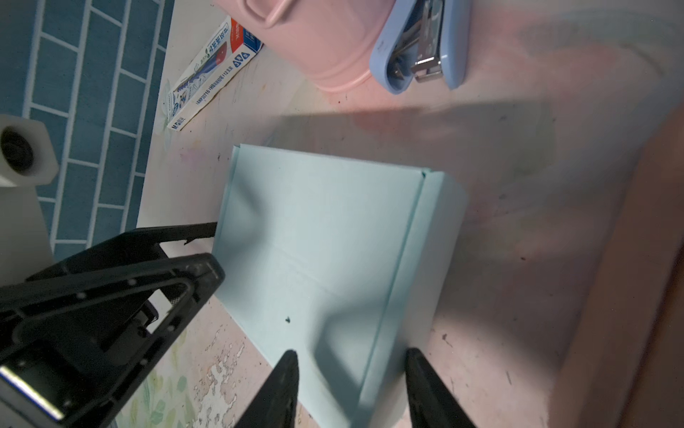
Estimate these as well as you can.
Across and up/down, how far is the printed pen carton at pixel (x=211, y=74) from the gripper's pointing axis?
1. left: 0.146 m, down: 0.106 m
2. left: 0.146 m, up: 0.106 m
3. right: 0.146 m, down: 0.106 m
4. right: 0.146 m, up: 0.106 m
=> 2
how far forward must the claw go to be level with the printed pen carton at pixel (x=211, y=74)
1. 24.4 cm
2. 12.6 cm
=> 1
